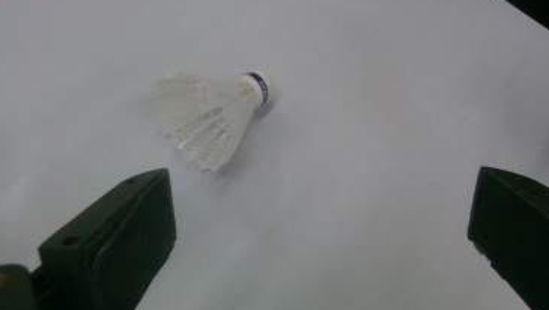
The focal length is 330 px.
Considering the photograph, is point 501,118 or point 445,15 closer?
point 501,118

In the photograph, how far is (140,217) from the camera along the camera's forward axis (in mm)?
76

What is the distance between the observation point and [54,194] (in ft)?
0.642

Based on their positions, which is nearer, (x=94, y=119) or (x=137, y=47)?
(x=94, y=119)

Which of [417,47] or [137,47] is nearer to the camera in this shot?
[137,47]

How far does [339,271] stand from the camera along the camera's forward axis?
0.202 m

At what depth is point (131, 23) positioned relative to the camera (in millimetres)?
264

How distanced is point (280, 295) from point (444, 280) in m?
0.112

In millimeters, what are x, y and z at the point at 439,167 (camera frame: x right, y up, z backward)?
(131, -10, -252)

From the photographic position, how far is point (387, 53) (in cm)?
30.2

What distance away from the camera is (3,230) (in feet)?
0.599

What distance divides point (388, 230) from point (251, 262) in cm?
9.6

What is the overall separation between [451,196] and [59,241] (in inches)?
9.93

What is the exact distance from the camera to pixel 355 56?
0.959 ft

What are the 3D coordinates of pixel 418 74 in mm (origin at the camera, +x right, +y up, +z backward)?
(134, 74, -296)

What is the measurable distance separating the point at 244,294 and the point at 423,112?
0.207 meters

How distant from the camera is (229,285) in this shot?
7.41 inches
